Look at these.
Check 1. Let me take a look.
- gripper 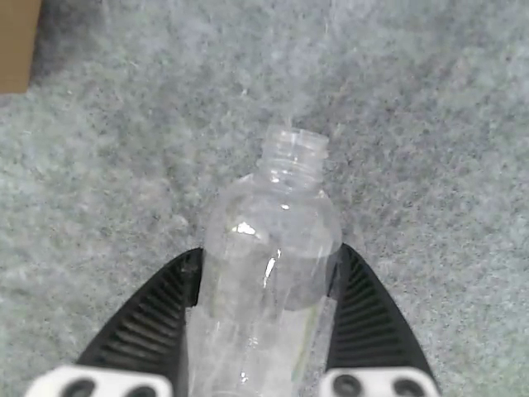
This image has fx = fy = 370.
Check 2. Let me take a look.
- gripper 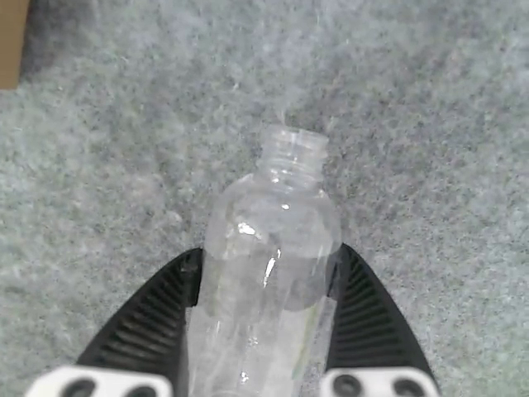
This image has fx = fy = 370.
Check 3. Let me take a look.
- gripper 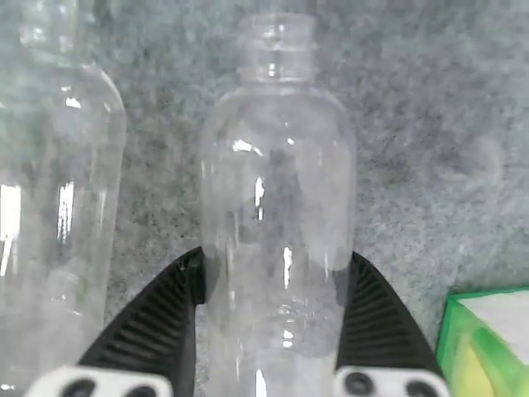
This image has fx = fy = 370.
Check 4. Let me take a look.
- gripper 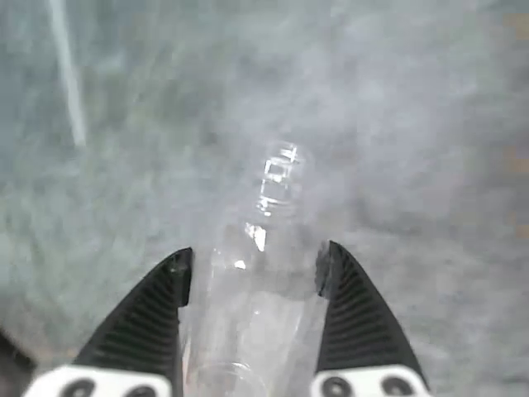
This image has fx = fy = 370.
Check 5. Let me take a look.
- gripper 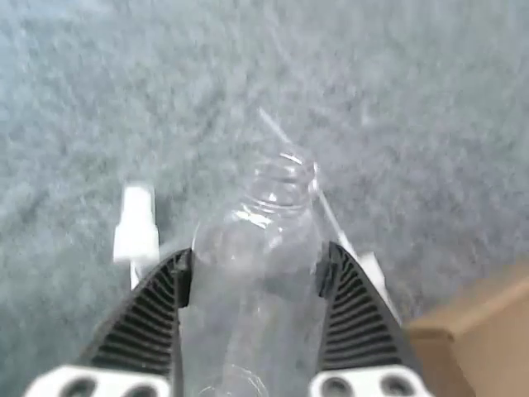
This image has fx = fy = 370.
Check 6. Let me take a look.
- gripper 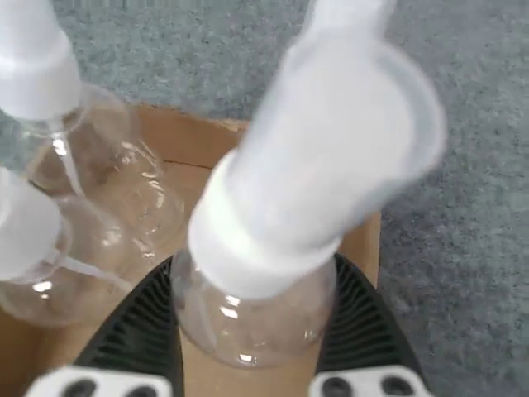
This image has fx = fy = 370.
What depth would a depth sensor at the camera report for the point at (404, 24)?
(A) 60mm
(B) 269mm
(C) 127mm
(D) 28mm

B

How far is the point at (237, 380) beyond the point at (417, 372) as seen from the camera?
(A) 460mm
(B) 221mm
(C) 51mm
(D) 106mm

D

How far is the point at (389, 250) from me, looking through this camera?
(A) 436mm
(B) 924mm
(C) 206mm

C

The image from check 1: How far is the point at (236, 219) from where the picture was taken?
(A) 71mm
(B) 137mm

B

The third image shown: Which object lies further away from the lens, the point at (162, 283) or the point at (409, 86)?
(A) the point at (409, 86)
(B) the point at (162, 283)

A

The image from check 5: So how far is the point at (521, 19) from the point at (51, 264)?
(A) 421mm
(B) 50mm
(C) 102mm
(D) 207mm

A

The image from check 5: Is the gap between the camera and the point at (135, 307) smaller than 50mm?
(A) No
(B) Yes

A

